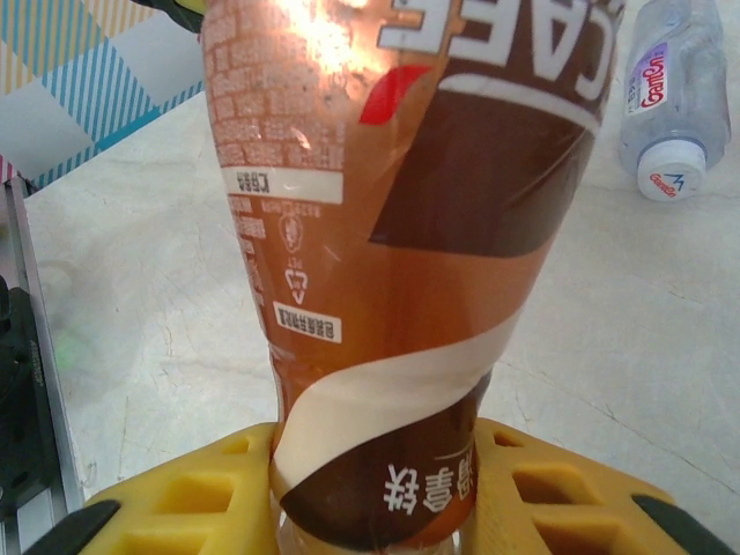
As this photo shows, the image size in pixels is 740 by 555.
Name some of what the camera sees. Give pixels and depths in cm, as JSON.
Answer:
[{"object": "brown bottle", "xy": [405, 231], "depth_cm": 5.2}]

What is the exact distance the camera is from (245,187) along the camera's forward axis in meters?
0.059

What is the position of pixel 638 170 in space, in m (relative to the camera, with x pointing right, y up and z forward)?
(0.160, 0.063, 0.263)

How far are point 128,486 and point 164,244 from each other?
349 mm

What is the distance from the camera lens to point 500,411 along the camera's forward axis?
0.232m

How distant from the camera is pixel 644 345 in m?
0.232

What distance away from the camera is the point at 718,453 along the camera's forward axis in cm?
19.7

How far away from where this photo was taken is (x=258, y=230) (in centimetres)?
6.0

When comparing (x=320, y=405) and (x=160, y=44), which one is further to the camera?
(x=160, y=44)

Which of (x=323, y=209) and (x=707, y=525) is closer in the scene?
(x=323, y=209)

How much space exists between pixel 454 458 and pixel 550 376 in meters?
0.189

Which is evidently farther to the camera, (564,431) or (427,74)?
(564,431)

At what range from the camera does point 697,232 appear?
0.260 m

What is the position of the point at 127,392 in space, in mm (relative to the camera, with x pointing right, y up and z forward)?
(-159, -76, 302)

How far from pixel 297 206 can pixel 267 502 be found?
0.135 feet

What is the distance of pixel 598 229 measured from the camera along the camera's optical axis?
10.99 inches

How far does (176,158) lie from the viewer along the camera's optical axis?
1.508 ft

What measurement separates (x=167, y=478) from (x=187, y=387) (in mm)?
242
